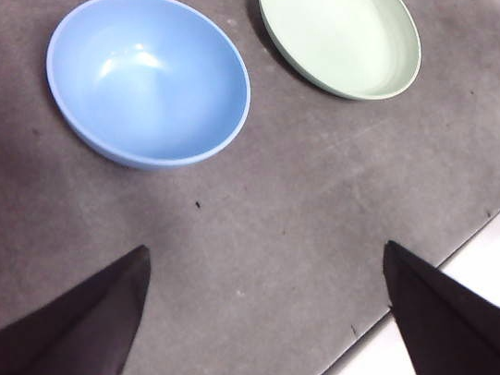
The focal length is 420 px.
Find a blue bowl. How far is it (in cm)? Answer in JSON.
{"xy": [148, 78], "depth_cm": 33.9}
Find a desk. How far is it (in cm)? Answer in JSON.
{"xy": [271, 200], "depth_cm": 35.2}
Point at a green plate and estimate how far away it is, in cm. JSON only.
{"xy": [339, 17], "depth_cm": 47.7}
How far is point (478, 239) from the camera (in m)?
0.434
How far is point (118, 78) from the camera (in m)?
0.327
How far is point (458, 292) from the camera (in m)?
0.090
